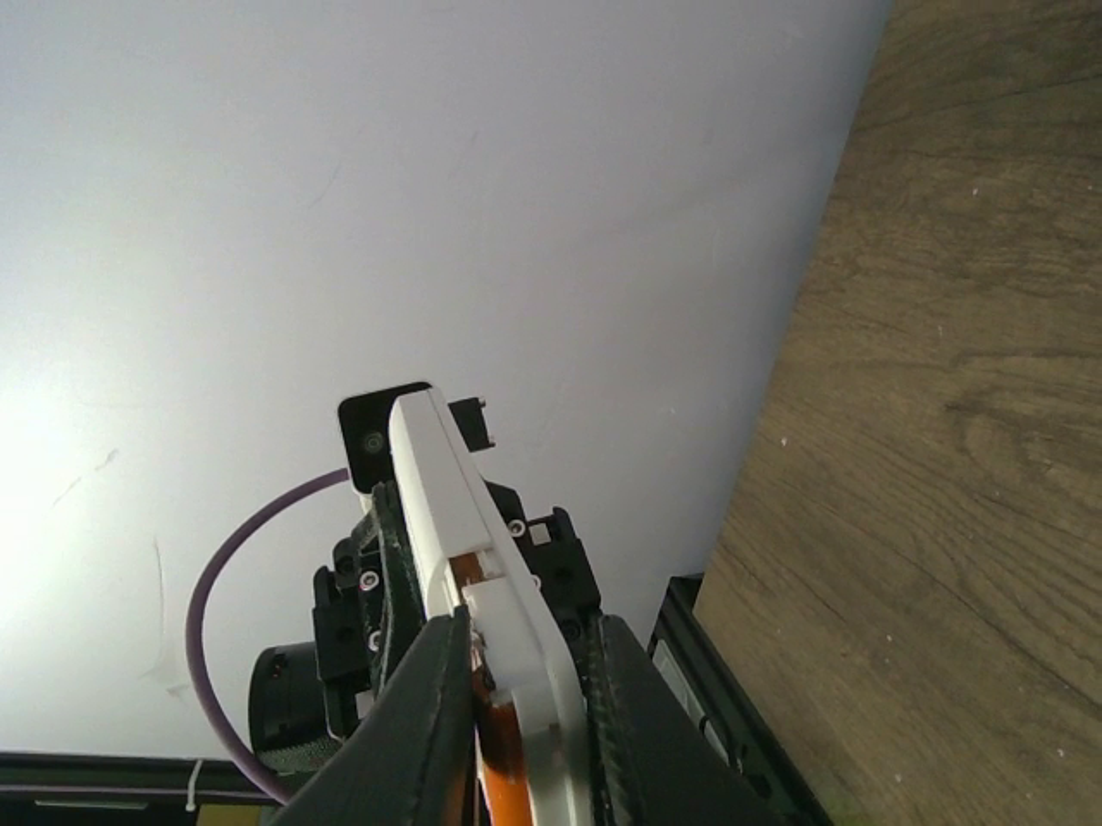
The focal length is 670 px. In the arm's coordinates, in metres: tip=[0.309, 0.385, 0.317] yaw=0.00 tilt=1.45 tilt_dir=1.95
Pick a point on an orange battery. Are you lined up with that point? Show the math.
Orange battery: pixel (501, 770)
Where the gripper would land if lowered straight down: (558, 655)
Error right in the picture ≈ -0.006 m
Error up in the picture ≈ -0.015 m
Picture right, in the arm's axes = (cos(yaw), sin(yaw)) = (cos(0.00), sin(0.00)) = (1.000, 0.000)
Picture up, in the arm's axes = (-sin(yaw), cos(yaw)) = (0.000, 1.000)
Move = error right × picture right + error up × picture up = -0.006 × (1.000, 0.000) + (-0.015) × (0.000, 1.000) = (-0.006, -0.015) m
Target = tip + move = (0.309, 0.385) + (-0.006, -0.015) = (0.303, 0.370) m
Distance to move = √((-0.006)² + (-0.015)²) = 0.016 m
Lined up (within 0.02 m)? 0.016 < 0.02, so yes
